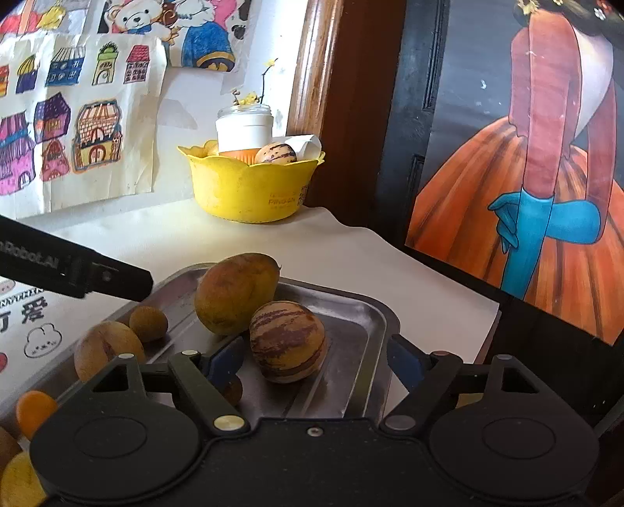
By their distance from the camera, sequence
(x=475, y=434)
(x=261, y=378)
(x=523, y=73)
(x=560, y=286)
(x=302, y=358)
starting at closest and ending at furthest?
(x=475, y=434)
(x=302, y=358)
(x=261, y=378)
(x=523, y=73)
(x=560, y=286)

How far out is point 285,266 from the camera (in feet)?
1.022

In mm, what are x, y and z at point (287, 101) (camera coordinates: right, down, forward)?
(-50, -294, 451)

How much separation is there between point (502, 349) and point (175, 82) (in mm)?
834

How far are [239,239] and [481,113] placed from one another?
0.503 metres

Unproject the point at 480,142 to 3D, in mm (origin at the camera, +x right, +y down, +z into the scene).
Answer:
(322, -247, 464)

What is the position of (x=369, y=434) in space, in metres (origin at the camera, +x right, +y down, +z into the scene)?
(0.011, 0.034, 0.052)

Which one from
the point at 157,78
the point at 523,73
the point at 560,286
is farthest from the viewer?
the point at 560,286

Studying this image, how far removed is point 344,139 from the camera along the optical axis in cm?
49.7

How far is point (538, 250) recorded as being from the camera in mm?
453

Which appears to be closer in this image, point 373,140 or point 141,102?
point 141,102

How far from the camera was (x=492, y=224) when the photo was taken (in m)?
0.505

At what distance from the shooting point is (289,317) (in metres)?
0.157

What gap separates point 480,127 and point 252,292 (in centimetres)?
53.5

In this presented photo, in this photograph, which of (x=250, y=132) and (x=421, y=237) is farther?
(x=421, y=237)

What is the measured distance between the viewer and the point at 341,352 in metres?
0.196

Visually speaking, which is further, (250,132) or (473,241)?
(473,241)

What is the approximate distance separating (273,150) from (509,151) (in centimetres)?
44.3

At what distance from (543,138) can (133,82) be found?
696 millimetres

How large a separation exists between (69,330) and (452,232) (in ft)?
2.109

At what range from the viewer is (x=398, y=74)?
510 millimetres

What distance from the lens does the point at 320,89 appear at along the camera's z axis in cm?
40.9

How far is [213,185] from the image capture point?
34.3 cm
